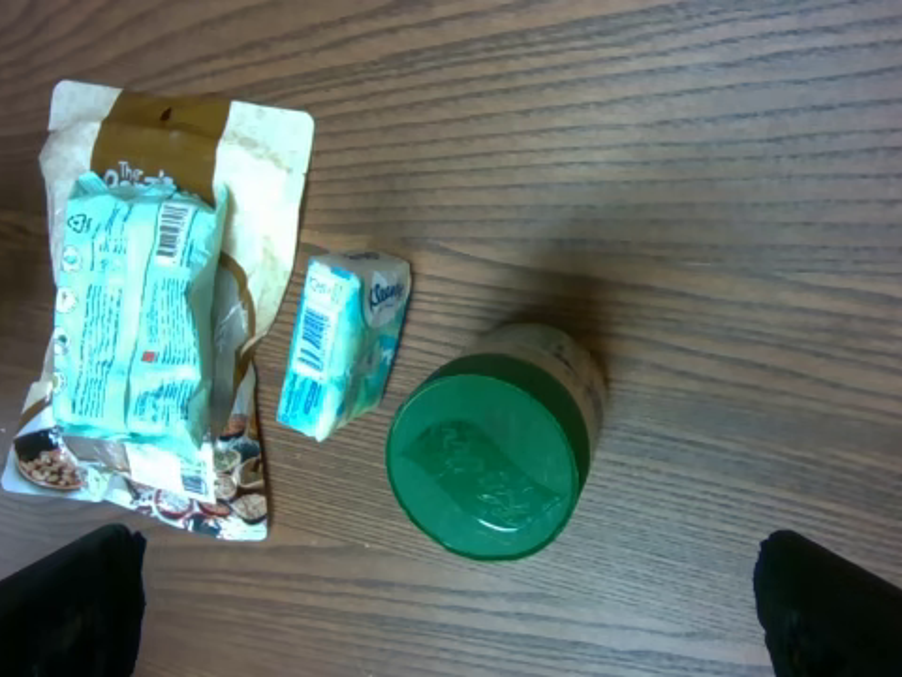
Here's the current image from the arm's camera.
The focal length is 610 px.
> If the photo were rotated 180 degrees, would the tissue pack be to the right or left of the jar?
right
> Listing them right to left as the camera sees them, which should I name first, the jar or the tissue pack?
the jar
> Suppose the picture is drawn on a screen starting at its top row. Which shows up first, the jar or the tissue pack?
the tissue pack
> To crop the tissue pack out of the photo while keeping the jar, which edge should you trim from: top or bottom?
top
